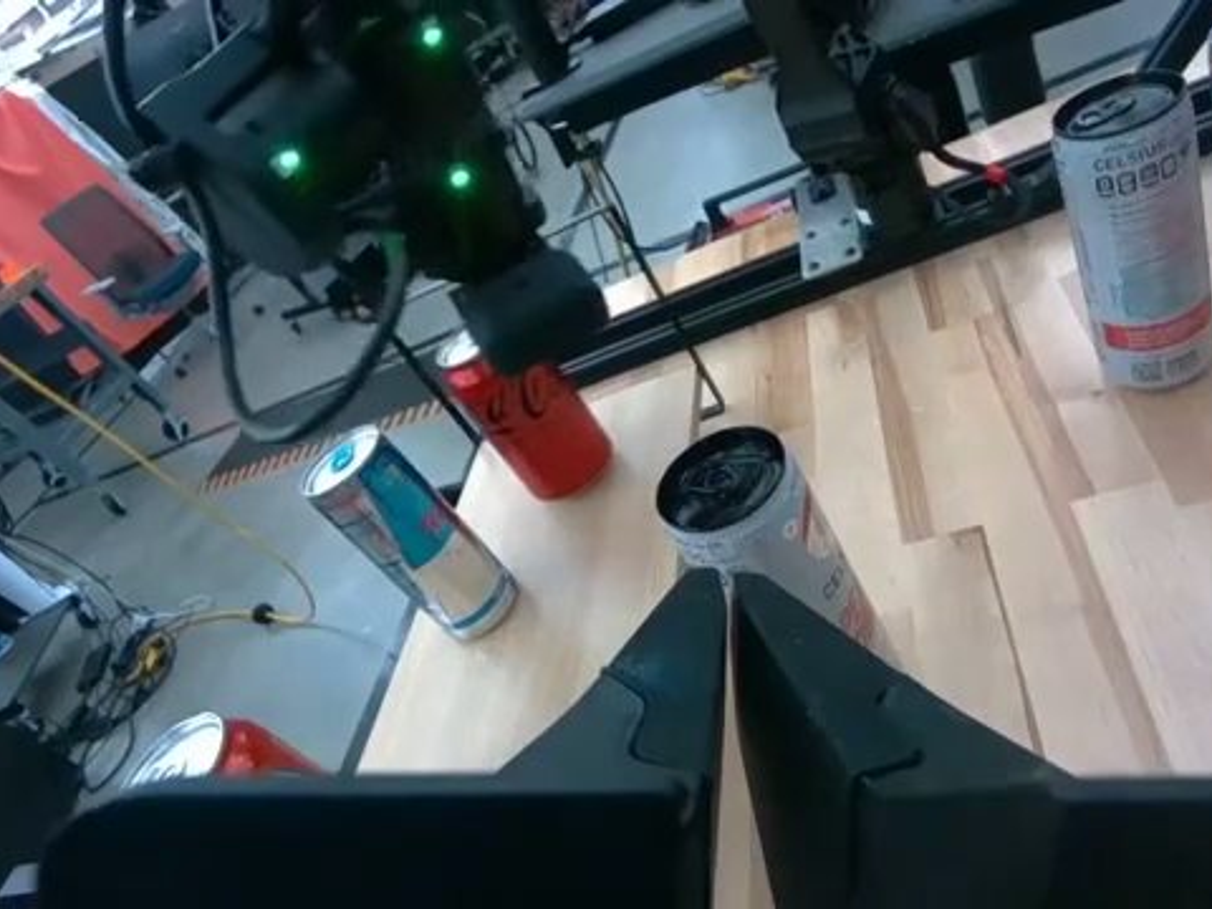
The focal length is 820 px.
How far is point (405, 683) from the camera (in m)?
0.494
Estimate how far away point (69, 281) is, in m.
4.474
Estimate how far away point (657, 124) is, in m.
3.961
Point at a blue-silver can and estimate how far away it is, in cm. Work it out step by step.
Location: (420, 534)
Opposite edges: (328, 448), (502, 622)
Span in pixels = √((502 − 328)² + (622 − 448)²) = 246 px
Physical span ≈ 14.2 cm
Distance from the camera = focal length × physical span / span in pixels = 820 × 14.2 / 246 = 47.3 cm
